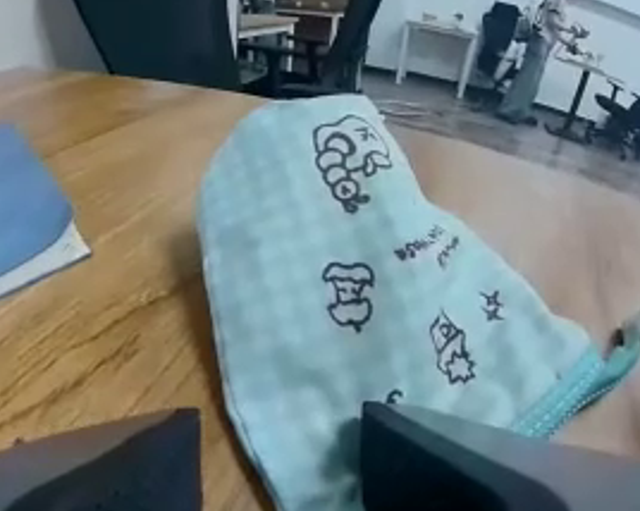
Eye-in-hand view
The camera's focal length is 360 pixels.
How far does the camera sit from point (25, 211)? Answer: About 160 millimetres from the camera.
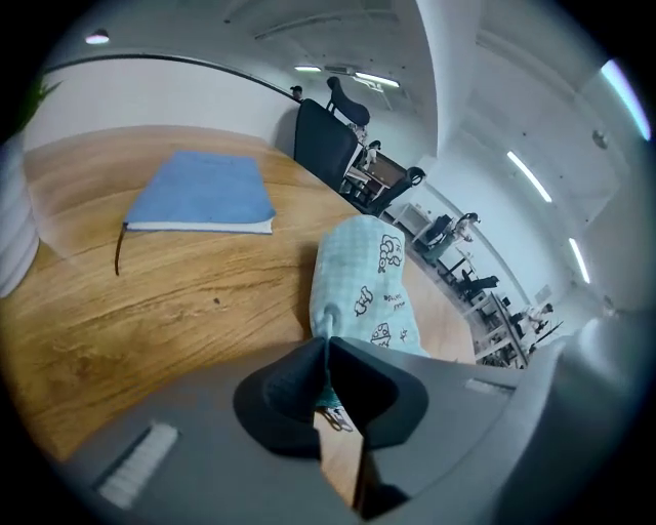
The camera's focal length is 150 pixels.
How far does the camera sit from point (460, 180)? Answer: About 2769 millimetres from the camera.
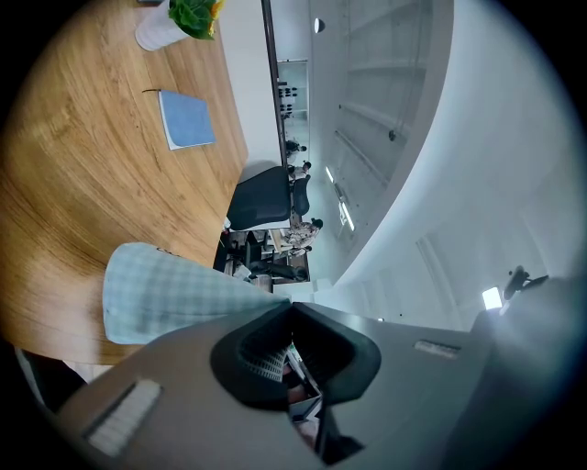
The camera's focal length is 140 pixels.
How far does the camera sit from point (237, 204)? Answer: About 949 millimetres from the camera.
